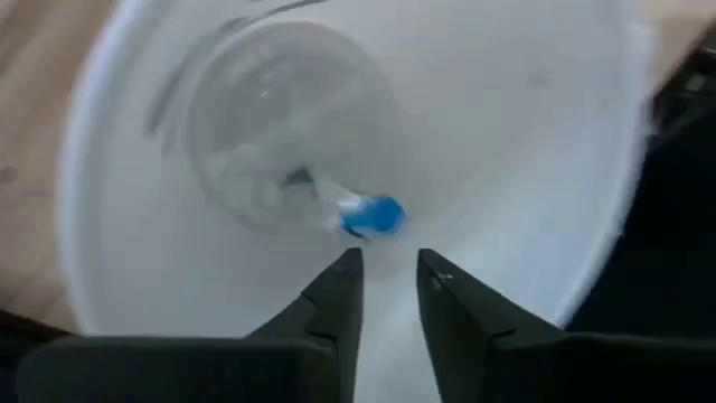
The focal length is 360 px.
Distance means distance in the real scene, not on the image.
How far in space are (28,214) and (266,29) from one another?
126mm

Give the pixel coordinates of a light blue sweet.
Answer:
(369, 216)

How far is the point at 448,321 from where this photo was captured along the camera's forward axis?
0.251ft

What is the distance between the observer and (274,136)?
179mm

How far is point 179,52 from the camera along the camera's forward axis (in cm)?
15.0

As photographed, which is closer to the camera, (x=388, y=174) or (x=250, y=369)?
(x=250, y=369)

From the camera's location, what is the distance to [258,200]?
0.186m

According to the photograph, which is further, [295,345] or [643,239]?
[643,239]

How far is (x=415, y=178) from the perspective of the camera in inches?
8.85

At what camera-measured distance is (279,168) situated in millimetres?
185

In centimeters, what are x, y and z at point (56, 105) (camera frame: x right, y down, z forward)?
(-11.8, -3.9, 14.0)

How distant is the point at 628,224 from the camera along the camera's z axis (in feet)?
1.028

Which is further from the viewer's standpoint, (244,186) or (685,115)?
(685,115)

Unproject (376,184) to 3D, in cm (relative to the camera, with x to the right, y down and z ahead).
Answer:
(1.0, -1.2, 21.5)

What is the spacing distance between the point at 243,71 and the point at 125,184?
71mm

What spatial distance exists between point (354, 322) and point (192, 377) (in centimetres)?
4.2

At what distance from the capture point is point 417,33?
0.638 feet

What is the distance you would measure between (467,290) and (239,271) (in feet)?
0.457
